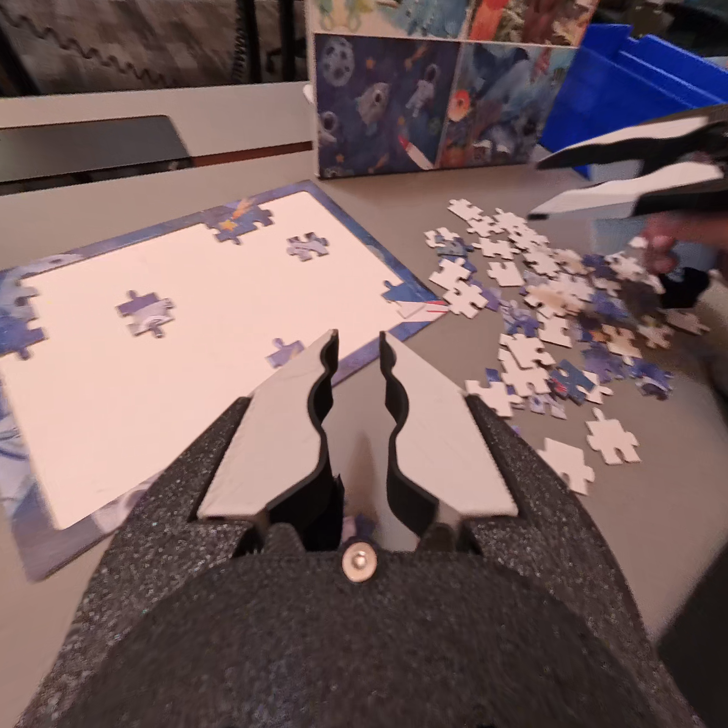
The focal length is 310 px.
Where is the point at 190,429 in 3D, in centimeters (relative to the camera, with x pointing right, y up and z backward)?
(-10.6, -4.0, -18.7)

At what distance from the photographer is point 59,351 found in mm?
199

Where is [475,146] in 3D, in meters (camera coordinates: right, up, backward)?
(0.137, 0.267, -0.374)

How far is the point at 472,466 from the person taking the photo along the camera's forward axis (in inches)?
2.85

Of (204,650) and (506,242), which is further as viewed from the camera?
(506,242)

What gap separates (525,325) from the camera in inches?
10.52

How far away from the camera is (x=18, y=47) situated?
1.704 m

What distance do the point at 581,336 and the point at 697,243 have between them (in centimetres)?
10.0

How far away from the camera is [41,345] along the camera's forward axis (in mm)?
200

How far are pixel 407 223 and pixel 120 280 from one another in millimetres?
261

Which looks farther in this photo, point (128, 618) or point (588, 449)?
point (588, 449)

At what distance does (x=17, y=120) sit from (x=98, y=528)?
1.414 feet

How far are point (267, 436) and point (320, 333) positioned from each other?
161 millimetres

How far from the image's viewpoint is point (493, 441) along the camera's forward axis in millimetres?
79

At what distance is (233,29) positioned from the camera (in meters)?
2.294

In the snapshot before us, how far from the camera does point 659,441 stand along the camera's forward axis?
228mm

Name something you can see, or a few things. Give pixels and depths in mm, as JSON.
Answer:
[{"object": "blue bin", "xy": [638, 87], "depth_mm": 338}, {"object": "picture box", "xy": [425, 106], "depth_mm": 322}, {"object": "puzzle board", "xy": [197, 354], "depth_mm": 212}]

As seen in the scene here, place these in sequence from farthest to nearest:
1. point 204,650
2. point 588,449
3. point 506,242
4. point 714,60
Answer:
1. point 714,60
2. point 506,242
3. point 588,449
4. point 204,650
